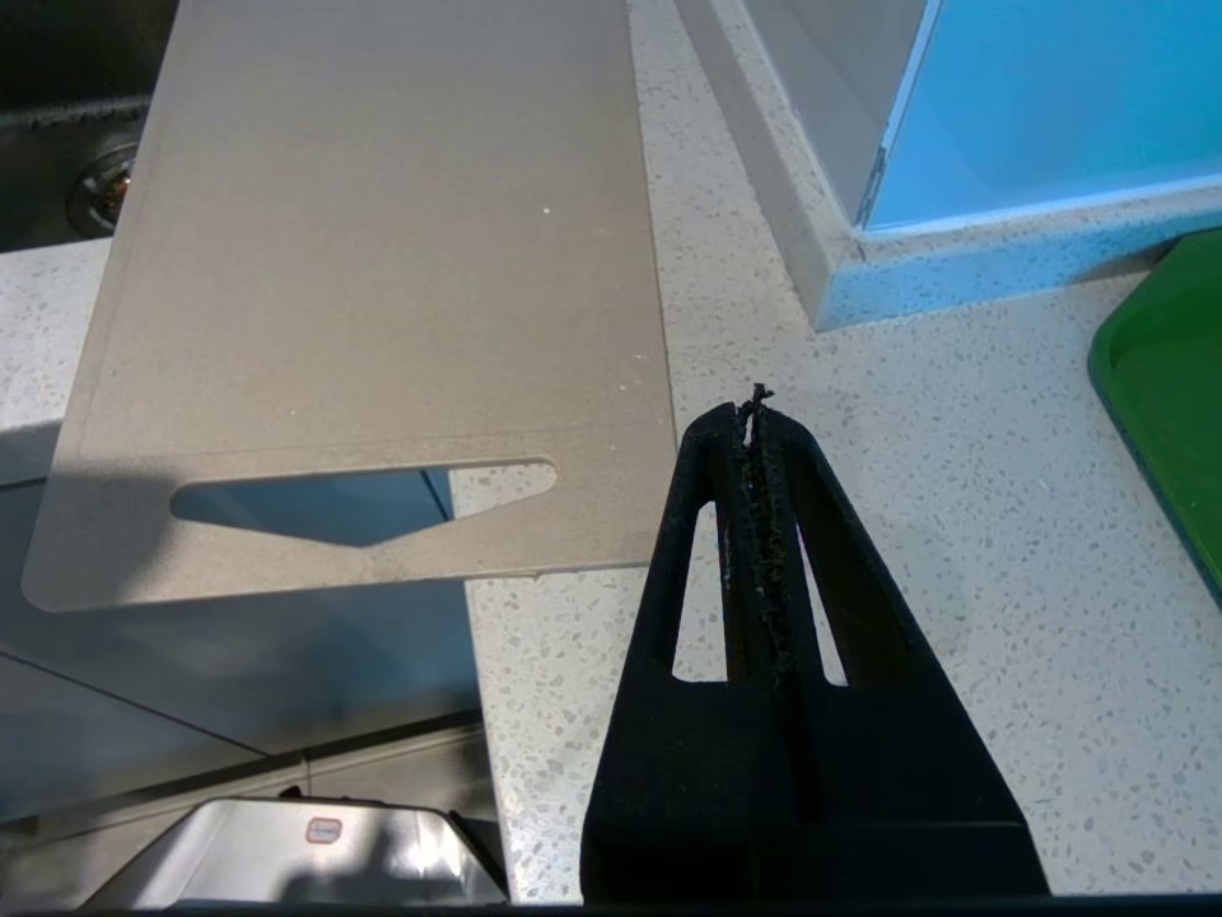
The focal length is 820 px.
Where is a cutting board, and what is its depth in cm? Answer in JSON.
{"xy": [374, 293], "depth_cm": 35.8}
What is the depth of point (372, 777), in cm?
100.3
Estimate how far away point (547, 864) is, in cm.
26.0
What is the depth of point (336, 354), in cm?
34.2
